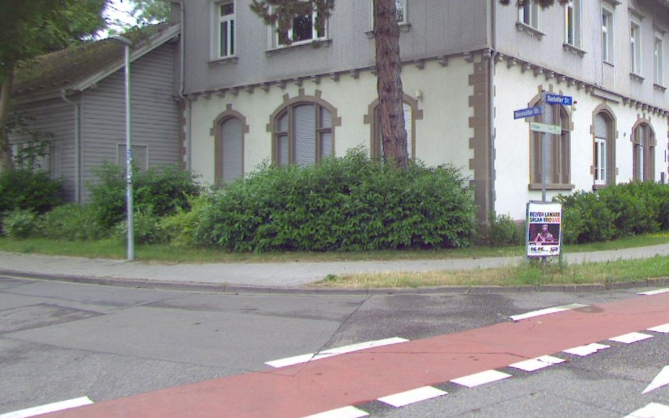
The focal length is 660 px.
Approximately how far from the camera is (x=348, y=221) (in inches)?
546

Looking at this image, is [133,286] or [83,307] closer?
[83,307]

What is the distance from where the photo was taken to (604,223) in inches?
636

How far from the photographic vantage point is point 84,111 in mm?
22773

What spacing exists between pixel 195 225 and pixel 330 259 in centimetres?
398

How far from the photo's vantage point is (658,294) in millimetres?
8857

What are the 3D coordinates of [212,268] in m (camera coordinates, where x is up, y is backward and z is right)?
(-1.06, -12.79, -2.21)

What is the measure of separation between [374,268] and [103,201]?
8961 millimetres

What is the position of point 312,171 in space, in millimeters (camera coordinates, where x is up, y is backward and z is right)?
(757, -13893, -416)

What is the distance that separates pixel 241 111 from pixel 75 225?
658 centimetres

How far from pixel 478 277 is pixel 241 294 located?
3.69 metres

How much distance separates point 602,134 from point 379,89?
11.3m

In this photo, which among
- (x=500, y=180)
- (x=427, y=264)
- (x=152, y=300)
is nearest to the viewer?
(x=152, y=300)

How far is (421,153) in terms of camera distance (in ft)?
57.4

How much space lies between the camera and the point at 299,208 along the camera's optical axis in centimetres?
1386

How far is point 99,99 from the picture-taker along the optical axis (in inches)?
911

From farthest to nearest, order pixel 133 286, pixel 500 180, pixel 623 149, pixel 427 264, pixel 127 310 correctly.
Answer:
pixel 623 149 → pixel 500 180 → pixel 427 264 → pixel 133 286 → pixel 127 310

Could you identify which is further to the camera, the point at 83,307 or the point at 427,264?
the point at 427,264

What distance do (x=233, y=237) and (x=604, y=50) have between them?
1437 cm

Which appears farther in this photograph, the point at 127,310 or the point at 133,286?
the point at 133,286

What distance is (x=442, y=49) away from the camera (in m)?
16.7

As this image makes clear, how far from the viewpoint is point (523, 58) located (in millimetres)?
17168

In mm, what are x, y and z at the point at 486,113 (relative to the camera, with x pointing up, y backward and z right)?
(2312, -16059, 3808)
